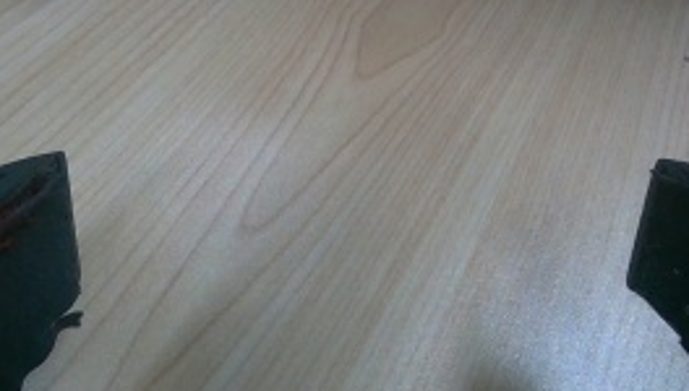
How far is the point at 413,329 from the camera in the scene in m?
0.121

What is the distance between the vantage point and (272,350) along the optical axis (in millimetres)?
116

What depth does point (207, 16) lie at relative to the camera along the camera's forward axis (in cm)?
17.2

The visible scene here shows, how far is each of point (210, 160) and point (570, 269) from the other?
0.290 feet

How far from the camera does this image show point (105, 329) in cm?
11.4

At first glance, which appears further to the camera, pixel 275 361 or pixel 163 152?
pixel 163 152

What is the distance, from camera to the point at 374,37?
6.79 inches

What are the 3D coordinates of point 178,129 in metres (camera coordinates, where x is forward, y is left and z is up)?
(0.146, 0.044, 0.018)

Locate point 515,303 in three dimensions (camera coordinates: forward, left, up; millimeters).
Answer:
(126, -36, -23)

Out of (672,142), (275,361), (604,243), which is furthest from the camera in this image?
(672,142)

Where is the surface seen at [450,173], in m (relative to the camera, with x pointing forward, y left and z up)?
(0.145, -0.026, 0.006)

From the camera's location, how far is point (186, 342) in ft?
0.376

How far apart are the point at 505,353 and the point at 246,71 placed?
99mm

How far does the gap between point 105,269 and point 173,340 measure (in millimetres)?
23

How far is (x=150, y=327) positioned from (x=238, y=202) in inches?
1.38

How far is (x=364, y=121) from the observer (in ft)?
0.501

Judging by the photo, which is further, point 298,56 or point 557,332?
point 298,56

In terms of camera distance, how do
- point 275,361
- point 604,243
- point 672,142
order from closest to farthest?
point 275,361, point 604,243, point 672,142

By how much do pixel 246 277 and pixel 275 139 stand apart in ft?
0.130

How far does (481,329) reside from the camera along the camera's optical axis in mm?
122

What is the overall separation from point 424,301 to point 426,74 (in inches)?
2.78

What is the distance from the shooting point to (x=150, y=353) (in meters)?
0.113

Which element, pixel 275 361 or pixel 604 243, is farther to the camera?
pixel 604 243
